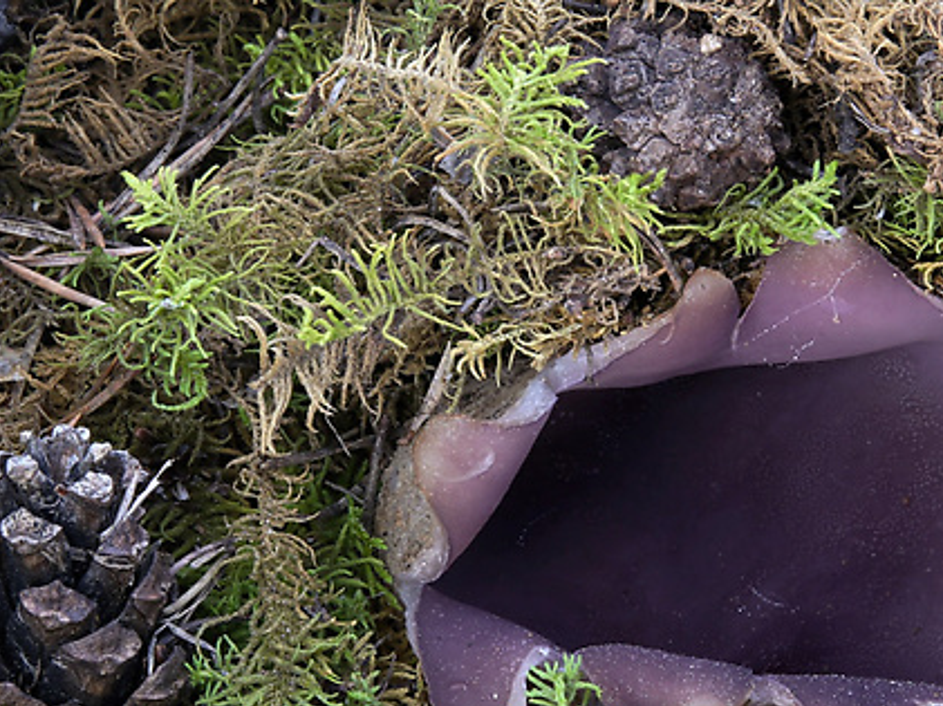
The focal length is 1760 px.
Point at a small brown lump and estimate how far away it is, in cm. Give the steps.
Position in the image: (684, 110)
Opposite edges: (594, 52), (769, 166)
Apparent size = sqrt((769 - 594)^2 + (166 - 52)^2) = 209 px
Physical size: about 2.2 cm
Distance from the camera = focal length * physical size / apparent size = 1760 * 2.2 / 209 = 18.5 cm
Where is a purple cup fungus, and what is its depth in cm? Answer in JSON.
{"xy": [769, 518], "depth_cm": 21.2}
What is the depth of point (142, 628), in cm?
18.3
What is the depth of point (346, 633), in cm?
18.8
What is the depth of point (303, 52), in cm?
20.1
